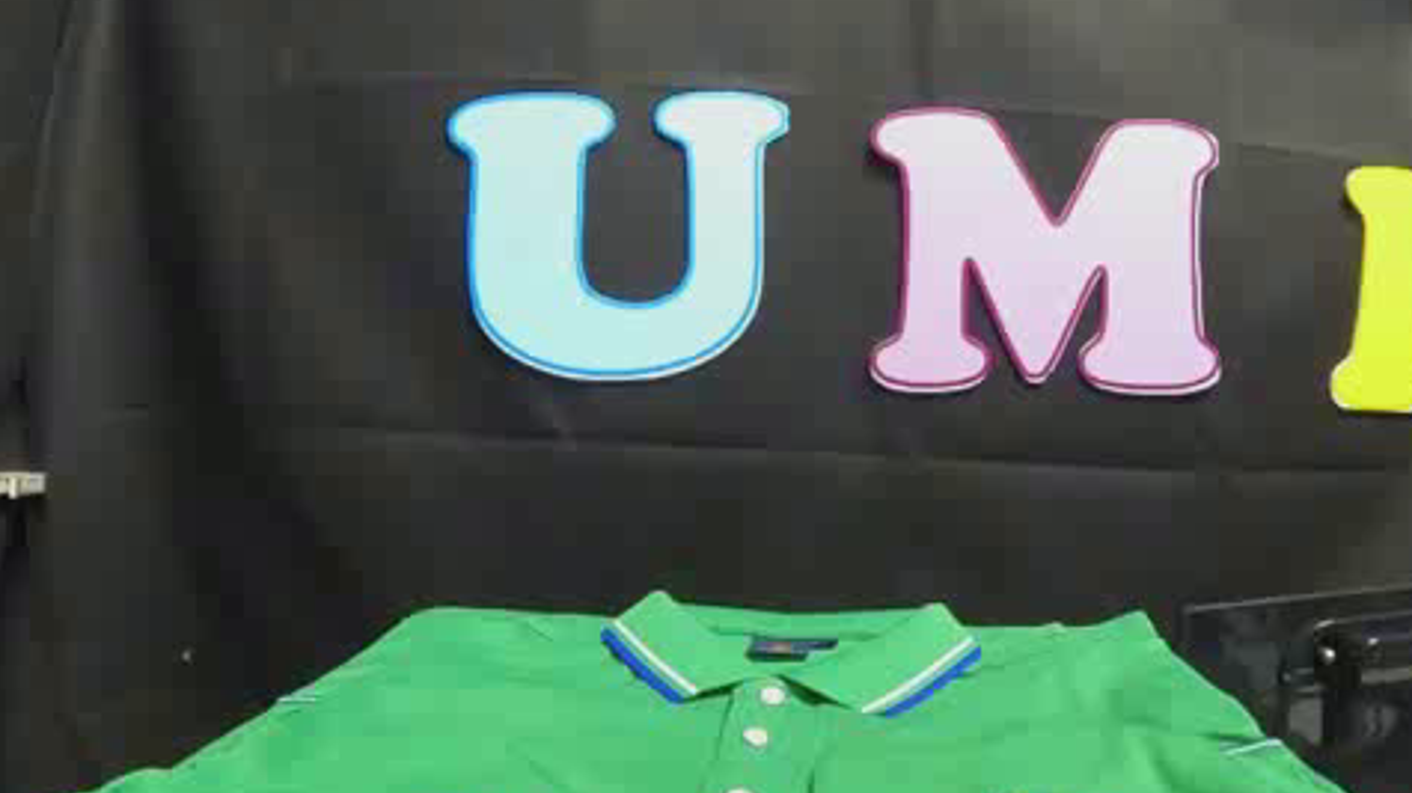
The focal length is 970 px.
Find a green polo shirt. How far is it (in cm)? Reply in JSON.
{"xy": [750, 770], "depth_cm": 29.8}
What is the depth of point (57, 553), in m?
0.883
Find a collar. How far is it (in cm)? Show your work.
Location: (908, 651)
Endpoints: (607, 646), (972, 662)
Span in the image = sqrt((972 - 607)**2 + (662 - 646)**2) = 365 px
Physical span ~ 16.1 cm
Distance from the camera = focal length * physical span / span in the image = 970 * 16.1 / 365 = 42.8 cm
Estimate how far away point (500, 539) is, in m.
0.955
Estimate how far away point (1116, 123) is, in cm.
93.3
